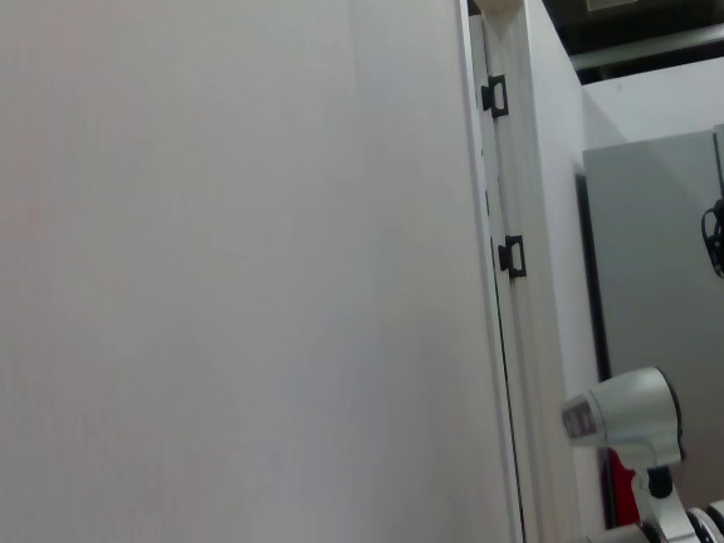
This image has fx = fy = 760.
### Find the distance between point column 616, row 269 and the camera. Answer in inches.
94.7 inches

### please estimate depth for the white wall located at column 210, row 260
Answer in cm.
53.2 centimetres

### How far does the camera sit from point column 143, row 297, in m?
0.466 metres

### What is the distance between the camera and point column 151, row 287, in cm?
47.3 centimetres

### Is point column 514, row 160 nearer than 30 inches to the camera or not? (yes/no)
No

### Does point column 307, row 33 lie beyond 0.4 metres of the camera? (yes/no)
Yes

